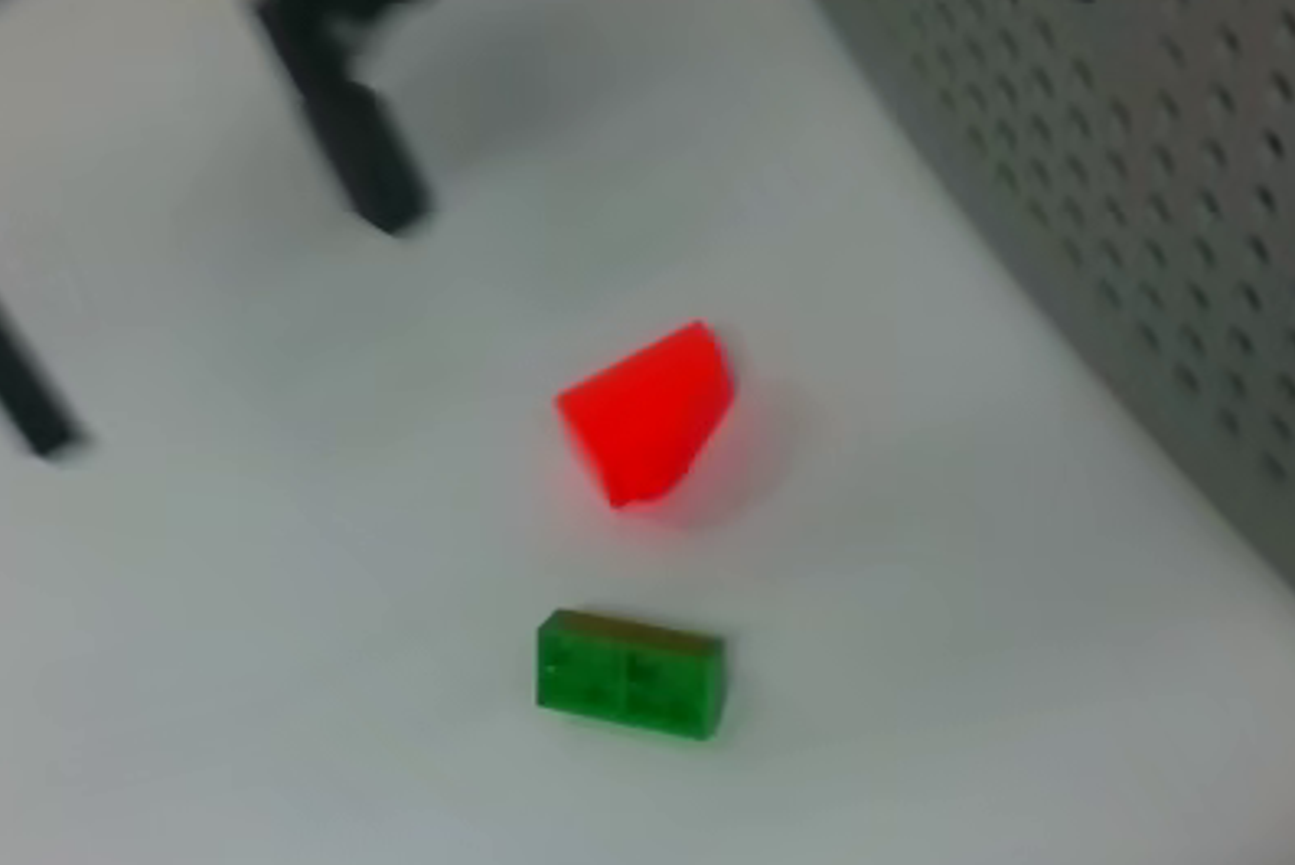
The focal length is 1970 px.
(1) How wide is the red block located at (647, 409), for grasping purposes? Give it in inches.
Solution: 1.3 inches
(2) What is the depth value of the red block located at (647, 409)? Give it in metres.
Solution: The depth is 0.362 metres.
